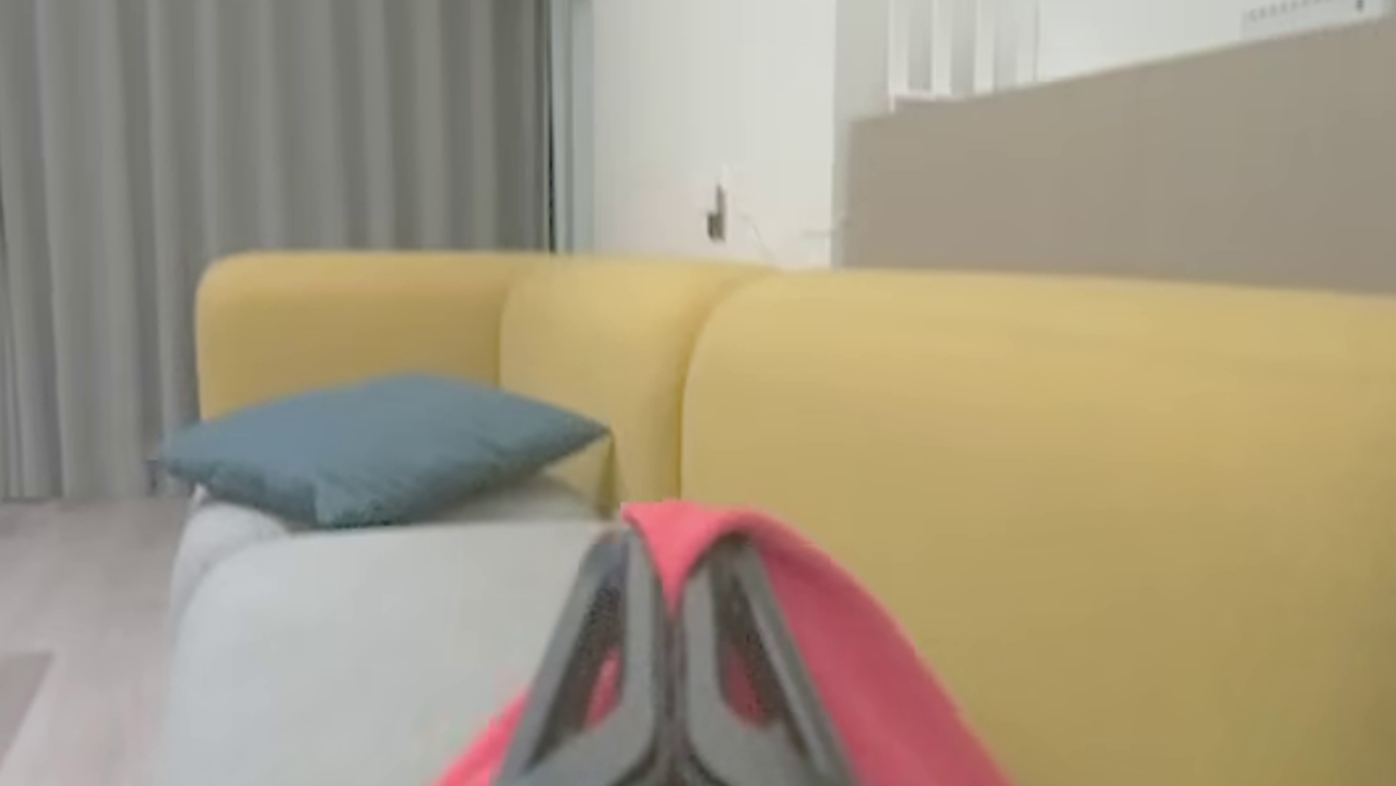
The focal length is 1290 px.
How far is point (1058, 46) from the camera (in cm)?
179.1
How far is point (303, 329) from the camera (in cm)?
269.5
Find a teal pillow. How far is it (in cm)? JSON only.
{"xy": [377, 453], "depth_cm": 165.6}
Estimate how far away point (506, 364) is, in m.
2.65
